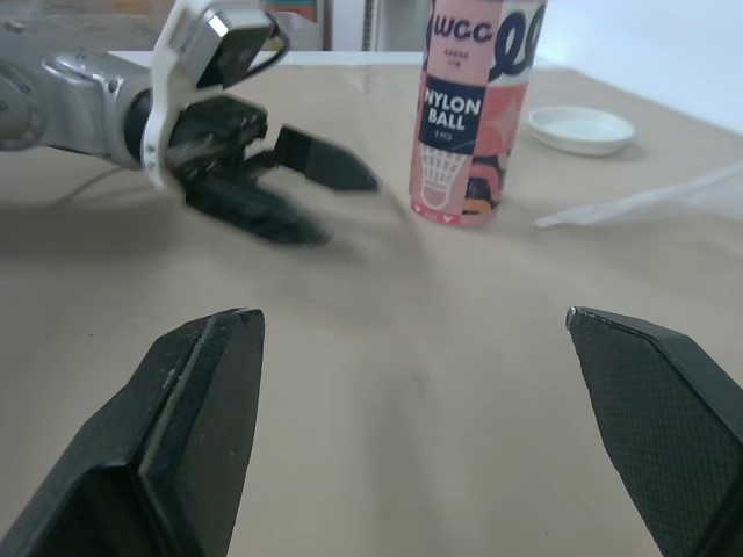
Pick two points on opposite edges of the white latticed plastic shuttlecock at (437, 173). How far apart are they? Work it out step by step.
Physical span ≈ 3.9 cm
Edges: (429, 206), (443, 151)
Span in the image = √((443 - 429)² + (206 - 151)²) = 57 px
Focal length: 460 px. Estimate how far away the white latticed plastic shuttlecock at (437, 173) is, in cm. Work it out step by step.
Distance = focal length × physical span / span in the image = 460 × 3.9 / 57 = 31.5 cm
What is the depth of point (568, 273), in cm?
27.1
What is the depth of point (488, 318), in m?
0.234
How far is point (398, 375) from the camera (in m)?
0.201
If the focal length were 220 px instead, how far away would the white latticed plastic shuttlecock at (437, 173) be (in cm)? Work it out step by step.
Distance = focal length × physical span / span in the image = 220 × 3.9 / 57 = 15.1 cm
